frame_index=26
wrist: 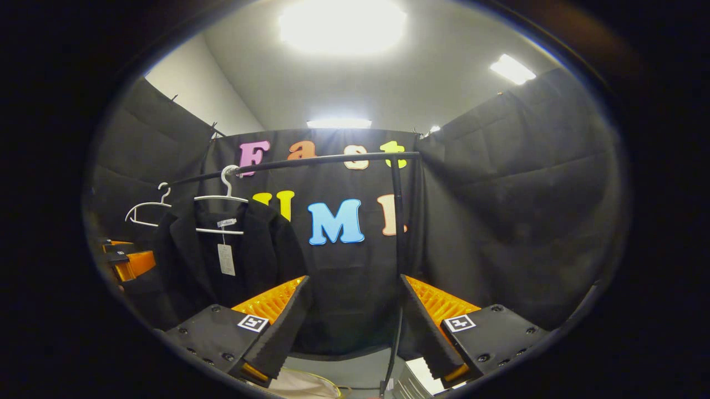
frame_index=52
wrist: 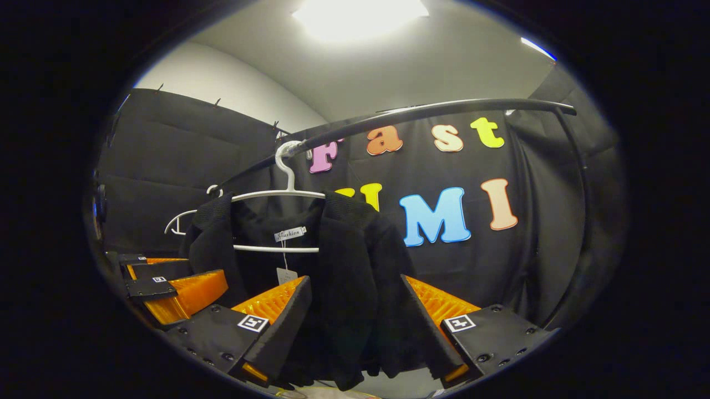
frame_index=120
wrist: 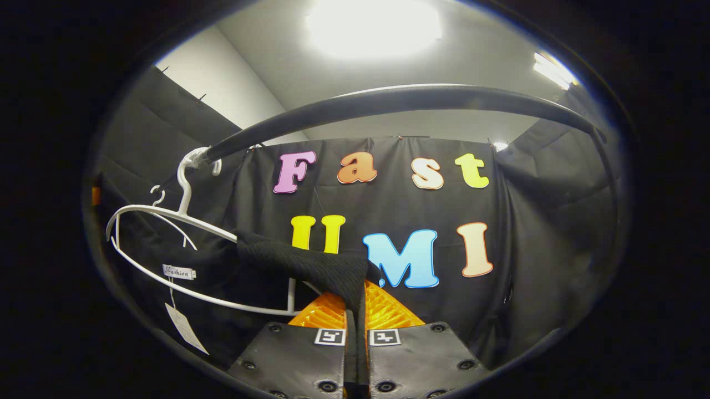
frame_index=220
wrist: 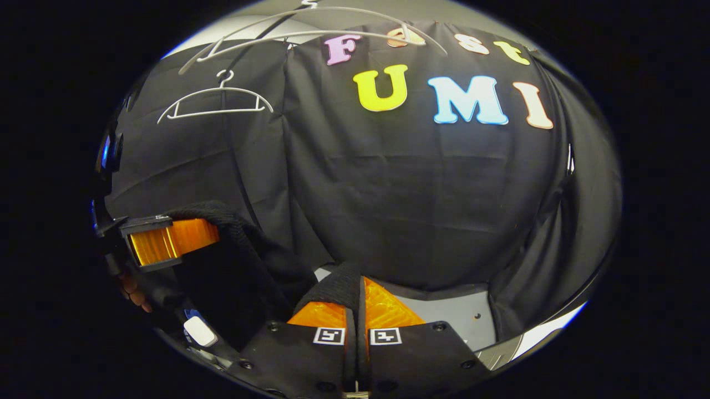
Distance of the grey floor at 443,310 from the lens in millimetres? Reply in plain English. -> 733 mm, roughly.
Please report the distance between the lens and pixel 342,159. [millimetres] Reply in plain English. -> Pixel 342,159 sits about 907 mm away.
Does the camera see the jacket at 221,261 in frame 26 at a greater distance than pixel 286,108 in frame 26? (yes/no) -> No.
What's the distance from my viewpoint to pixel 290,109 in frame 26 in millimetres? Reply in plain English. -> Around 2296 mm.
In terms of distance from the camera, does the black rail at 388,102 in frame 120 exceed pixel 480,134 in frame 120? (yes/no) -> No.
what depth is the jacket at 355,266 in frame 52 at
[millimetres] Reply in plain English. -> Its depth is about 247 mm.
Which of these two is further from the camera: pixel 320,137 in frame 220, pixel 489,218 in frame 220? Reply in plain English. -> Pixel 320,137 in frame 220.
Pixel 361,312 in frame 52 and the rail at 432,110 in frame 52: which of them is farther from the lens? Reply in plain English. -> Pixel 361,312 in frame 52 is further.
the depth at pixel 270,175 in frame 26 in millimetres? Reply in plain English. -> 1156 mm, roughly.
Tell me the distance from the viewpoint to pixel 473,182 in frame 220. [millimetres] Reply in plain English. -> 660 mm, roughly.
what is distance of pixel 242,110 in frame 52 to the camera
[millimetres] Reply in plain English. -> I'd estimate 1451 mm.
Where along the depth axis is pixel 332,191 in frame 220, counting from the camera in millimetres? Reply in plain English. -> Approximately 960 mm.
